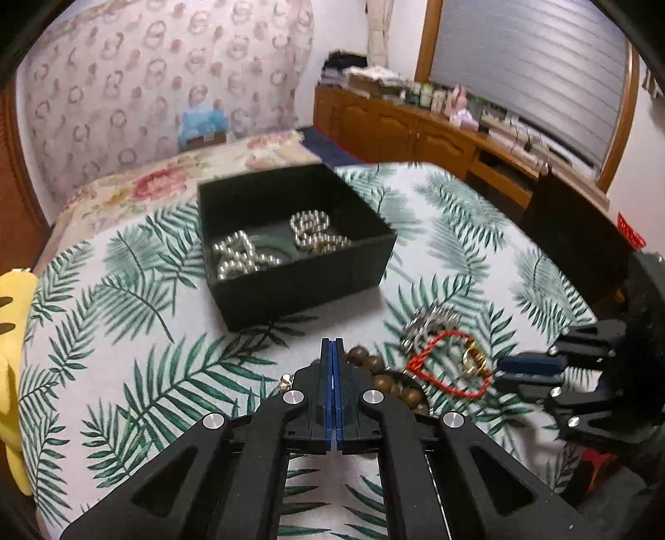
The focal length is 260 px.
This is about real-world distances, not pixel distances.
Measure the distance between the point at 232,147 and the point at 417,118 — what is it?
1037 millimetres

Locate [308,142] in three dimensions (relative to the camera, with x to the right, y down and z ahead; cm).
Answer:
(-12.6, -73.2, 118.9)

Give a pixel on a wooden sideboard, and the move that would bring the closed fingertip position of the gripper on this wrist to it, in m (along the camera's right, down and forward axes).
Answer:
[416,129], offset (0.488, -0.927, 1.106)

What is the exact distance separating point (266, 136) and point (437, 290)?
4.490 ft

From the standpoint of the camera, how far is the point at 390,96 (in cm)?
136.0

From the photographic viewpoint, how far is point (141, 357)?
145 mm

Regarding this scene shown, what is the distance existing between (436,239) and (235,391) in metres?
0.251

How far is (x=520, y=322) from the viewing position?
0.205 metres

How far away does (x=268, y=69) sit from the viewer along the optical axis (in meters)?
1.412

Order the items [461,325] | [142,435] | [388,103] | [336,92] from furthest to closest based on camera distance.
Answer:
[336,92], [388,103], [461,325], [142,435]

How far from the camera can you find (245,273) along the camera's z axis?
5.32 inches

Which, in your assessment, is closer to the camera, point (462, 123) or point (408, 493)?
point (408, 493)

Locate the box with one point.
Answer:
(299, 287)

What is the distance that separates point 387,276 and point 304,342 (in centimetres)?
9.8

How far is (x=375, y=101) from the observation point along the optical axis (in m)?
1.364

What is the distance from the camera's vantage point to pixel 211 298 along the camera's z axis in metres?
0.188

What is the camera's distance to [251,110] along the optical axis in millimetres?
1608

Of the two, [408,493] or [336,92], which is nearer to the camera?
[408,493]

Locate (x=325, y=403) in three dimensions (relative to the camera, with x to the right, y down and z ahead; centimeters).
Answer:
(-0.2, 4.0, 7.9)
